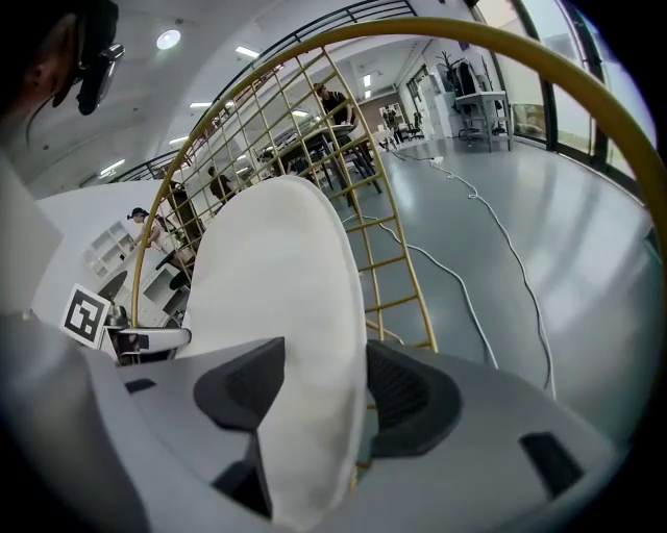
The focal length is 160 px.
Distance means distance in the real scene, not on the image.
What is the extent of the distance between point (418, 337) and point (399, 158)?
2.71m

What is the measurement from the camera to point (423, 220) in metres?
0.81

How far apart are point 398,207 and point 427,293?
73.9 cm

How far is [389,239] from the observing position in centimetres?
85.9

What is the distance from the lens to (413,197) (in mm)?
1045

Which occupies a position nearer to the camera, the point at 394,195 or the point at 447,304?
the point at 447,304

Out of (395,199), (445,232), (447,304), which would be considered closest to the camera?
(447,304)

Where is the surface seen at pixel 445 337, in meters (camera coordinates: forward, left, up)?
(0.383, -0.358, -0.223)

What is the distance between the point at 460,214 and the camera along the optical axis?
0.70 meters

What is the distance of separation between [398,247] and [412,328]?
450mm

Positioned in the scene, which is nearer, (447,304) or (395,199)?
(447,304)

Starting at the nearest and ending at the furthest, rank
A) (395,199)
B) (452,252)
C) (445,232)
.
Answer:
(452,252)
(445,232)
(395,199)

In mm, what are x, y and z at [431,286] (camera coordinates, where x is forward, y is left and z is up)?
(522, -393, -85)

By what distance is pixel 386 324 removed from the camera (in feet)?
1.70

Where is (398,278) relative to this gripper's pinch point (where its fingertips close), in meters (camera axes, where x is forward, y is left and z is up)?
(0.528, -0.312, -0.008)

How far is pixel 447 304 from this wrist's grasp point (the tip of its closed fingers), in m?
0.55

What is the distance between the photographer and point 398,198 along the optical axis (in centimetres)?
113.8

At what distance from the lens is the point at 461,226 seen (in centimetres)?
64.2

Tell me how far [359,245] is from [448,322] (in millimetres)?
659

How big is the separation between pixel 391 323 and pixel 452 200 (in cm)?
90.0

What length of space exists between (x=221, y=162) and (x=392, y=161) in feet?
17.01

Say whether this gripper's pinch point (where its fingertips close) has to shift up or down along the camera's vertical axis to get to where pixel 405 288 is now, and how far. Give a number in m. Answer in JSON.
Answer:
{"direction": "down", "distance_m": 0.045}

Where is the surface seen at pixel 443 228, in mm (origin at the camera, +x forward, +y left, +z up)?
(692, -600, 185)

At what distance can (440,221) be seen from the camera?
738 mm

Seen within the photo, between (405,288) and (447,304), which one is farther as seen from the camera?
(405,288)

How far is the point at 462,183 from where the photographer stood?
0.89 m
